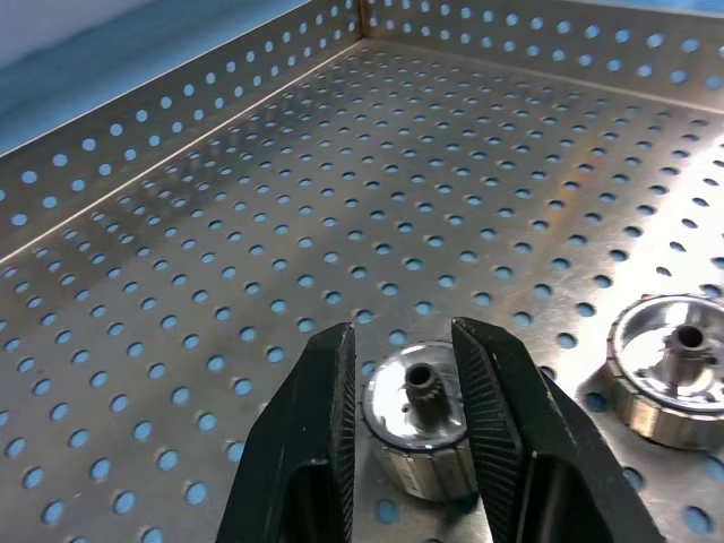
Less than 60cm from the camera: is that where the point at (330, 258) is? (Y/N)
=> Y
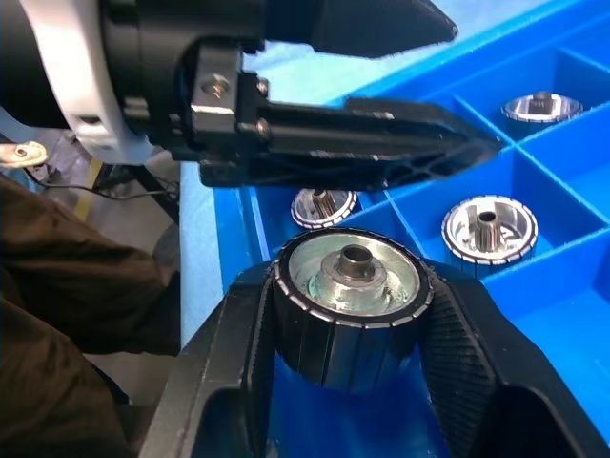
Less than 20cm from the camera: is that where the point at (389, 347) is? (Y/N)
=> Y
